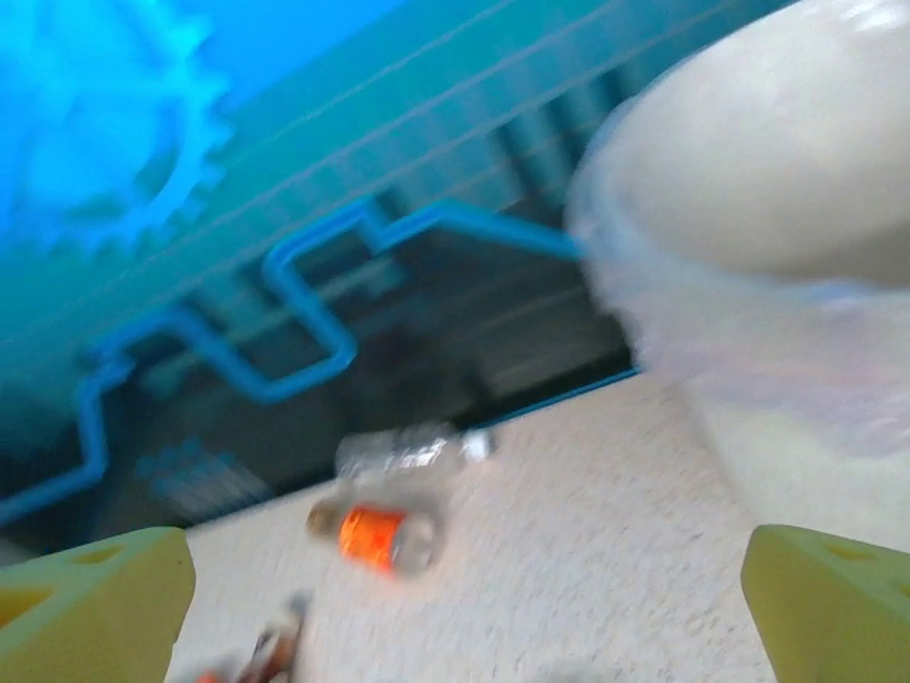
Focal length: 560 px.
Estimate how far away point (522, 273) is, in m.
0.518
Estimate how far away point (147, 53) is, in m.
0.385
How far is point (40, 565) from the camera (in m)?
0.075
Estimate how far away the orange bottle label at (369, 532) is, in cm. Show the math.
Actual span ~ 4.9 cm
Endpoints: (362, 560), (376, 510)
Span in pixels = sqrt((376 - 362)**2 + (560 - 510)**2) = 52 px
Depth = focal length * actual span / span in pixels = 560 * 4.9 / 52 = 52.8 cm
